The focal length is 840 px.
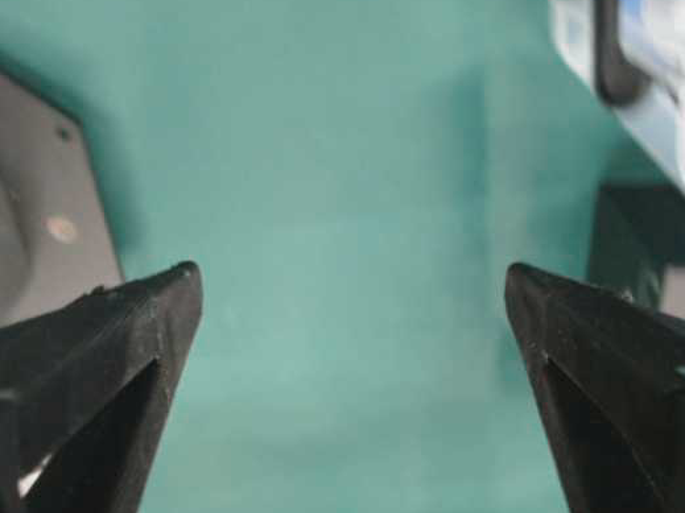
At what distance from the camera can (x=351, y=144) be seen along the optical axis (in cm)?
39.4

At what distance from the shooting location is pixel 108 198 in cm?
39.9

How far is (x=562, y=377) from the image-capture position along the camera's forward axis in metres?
0.140

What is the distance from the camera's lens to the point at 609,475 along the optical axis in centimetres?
12.9

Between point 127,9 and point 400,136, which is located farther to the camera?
point 400,136

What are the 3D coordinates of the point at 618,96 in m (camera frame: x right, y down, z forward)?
(0.094, -0.055, 0.286)

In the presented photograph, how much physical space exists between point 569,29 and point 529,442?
0.246 m

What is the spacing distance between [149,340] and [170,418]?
0.344m

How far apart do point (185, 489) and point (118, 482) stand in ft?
1.257

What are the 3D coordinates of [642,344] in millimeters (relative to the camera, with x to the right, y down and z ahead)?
(40, 12, 112)

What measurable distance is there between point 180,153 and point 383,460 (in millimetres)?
218

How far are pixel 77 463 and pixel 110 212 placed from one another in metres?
0.284

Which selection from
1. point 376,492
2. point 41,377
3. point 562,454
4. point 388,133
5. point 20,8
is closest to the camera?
point 41,377

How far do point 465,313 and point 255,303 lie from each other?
0.363 ft

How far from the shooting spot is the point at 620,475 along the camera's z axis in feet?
0.422

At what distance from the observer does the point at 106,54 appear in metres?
0.368

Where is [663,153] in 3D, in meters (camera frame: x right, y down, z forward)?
(0.104, -0.033, 0.271)

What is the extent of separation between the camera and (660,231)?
371 millimetres

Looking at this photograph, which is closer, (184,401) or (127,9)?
(127,9)

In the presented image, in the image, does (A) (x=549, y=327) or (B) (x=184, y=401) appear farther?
(B) (x=184, y=401)

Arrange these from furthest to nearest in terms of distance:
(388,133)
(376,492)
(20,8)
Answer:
(376,492), (388,133), (20,8)

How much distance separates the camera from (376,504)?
507 mm

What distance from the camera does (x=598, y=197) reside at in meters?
0.415
